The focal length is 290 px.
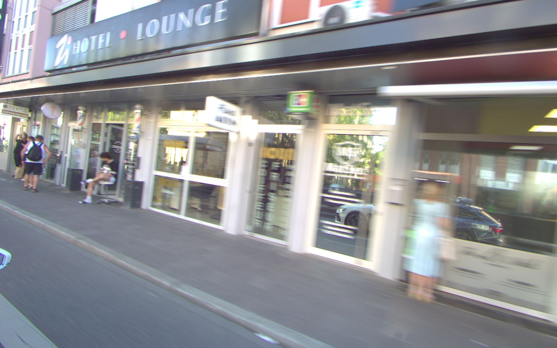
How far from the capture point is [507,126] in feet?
20.1

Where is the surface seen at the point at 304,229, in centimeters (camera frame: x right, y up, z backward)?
(46, -87, -544)

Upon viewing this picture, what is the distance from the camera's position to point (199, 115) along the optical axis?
28.8 feet

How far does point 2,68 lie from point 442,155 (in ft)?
66.7

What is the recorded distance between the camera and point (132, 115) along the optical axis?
8697 mm

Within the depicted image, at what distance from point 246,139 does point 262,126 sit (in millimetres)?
440

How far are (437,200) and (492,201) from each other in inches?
34.5

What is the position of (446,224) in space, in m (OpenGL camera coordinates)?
(2.21, -0.54, -3.79)

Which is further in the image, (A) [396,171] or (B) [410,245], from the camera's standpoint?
(A) [396,171]

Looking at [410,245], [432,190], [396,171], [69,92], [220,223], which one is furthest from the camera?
[69,92]

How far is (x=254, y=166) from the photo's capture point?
628cm

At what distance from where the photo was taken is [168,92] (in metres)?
6.79

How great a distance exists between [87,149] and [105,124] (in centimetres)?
125

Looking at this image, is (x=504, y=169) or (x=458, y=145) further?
(x=458, y=145)

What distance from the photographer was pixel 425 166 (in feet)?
16.9

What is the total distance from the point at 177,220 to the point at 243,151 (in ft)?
8.33

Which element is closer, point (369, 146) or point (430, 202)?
point (430, 202)

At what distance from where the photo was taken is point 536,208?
12.5 ft

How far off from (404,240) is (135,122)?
25.0ft

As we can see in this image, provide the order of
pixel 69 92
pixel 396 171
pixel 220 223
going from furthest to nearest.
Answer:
pixel 69 92
pixel 220 223
pixel 396 171

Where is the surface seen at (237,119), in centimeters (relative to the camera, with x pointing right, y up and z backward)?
(-91, 129, -618)

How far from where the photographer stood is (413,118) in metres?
4.56

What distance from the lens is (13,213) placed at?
6353 millimetres
